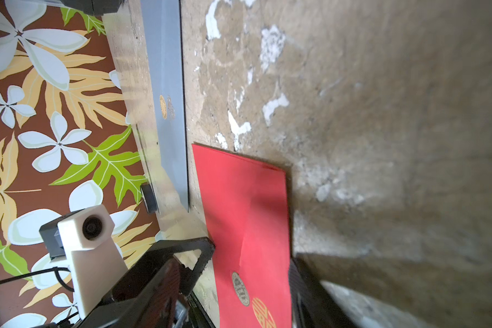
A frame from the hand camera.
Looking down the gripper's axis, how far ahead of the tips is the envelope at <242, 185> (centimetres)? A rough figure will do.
3 centimeters

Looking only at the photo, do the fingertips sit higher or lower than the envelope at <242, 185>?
lower

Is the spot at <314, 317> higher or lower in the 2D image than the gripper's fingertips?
lower

